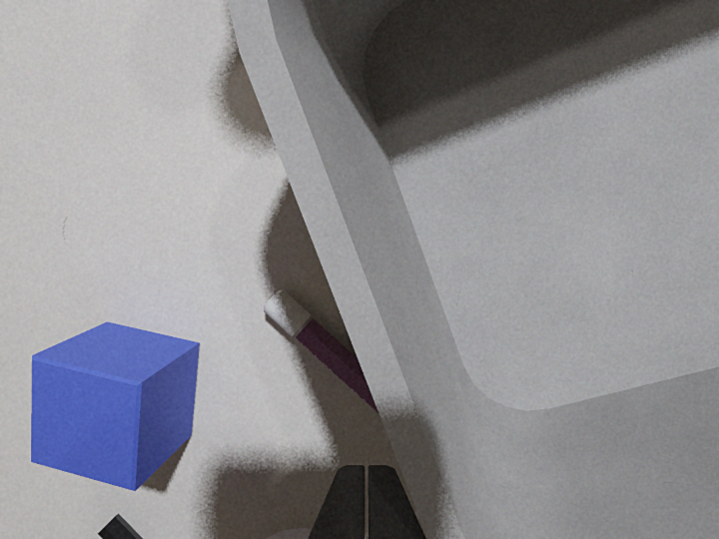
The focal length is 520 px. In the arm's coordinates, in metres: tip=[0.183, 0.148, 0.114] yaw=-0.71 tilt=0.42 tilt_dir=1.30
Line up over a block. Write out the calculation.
Block: at (112, 403)
Spot straight below the gripper: (399, 366)
Error right in the image ≈ -0.083 m
Error up in the image ≈ -0.004 m
Image right, in the arm's axes = (cos(yaw), sin(yaw)) = (cos(-0.71), sin(-0.71)) = (0.758, -0.652)
Image up, in the arm's axes = (-sin(yaw), cos(yaw)) = (0.652, 0.758)
Move = error right × image right + error up × image up = -0.083 × (0.758, -0.652) + (-0.004) × (0.652, 0.758) = (-0.066, 0.051) m
New position = tip + move = (0.183, 0.148) + (-0.066, 0.051) = (0.117, 0.199) m
Distance to move = √((-0.066)² + 0.051²) = 0.083 m
Lined up to begin with (within 0.02 m)? 0.083 ≥ 0.02, so no
